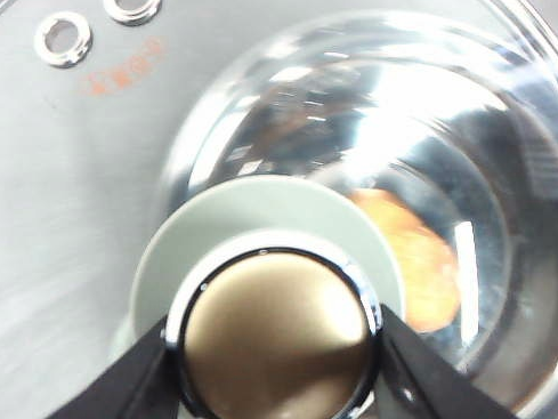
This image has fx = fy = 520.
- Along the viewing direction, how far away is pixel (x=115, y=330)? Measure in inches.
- Close to 15.4 in.
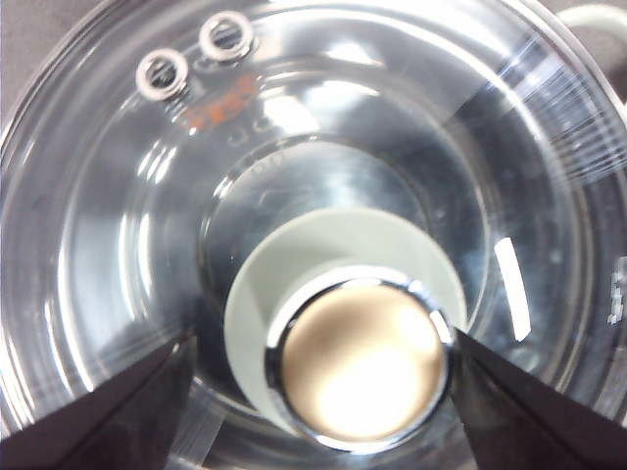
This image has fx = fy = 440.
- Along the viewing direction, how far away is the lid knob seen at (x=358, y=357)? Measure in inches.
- Close to 4.1 in.
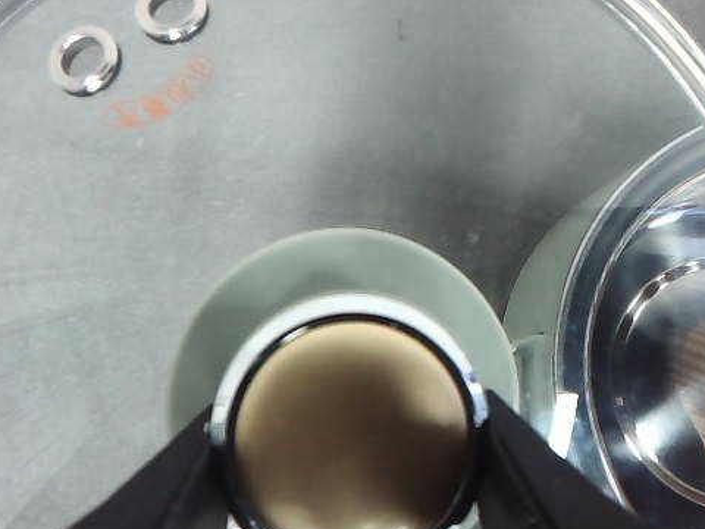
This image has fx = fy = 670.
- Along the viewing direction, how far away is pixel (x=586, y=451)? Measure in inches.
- Close to 10.8 in.
